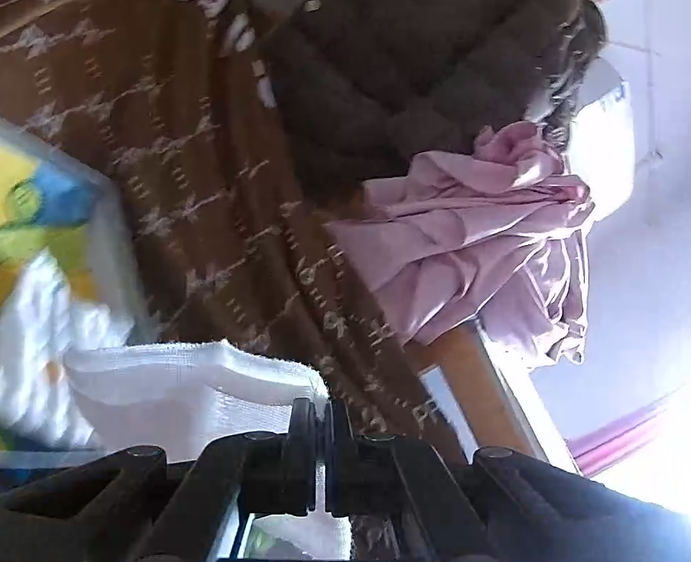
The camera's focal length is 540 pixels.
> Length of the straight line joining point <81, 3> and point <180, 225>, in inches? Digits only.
9.8
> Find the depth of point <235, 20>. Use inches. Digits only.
23.8
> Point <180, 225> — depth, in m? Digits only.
0.502
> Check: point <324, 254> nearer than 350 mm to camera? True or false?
False
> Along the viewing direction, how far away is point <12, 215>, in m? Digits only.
0.354
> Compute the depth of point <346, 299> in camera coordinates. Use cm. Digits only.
62.3
